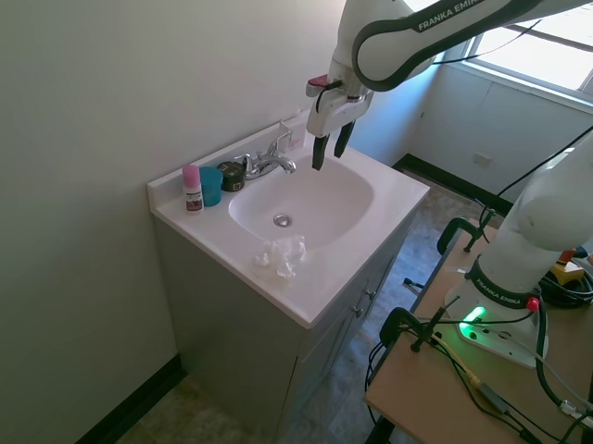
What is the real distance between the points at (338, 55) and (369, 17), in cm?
8.2
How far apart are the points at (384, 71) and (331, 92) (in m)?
0.145
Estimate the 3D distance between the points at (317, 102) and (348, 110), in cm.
10.6
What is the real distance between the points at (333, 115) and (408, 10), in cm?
20.6
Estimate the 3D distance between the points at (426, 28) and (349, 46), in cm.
16.9
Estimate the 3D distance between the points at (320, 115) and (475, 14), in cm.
28.3
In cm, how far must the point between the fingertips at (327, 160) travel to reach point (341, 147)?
4.6
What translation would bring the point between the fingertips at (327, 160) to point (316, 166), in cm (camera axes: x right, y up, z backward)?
-2.7, -1.8, 3.6
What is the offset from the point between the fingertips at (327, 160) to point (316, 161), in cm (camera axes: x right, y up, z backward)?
-2.8, -0.9, 4.4
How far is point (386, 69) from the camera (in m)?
0.535
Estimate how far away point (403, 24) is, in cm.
50.8
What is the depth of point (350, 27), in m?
0.617
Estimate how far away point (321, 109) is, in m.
0.663
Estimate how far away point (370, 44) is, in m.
0.533
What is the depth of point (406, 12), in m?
0.589
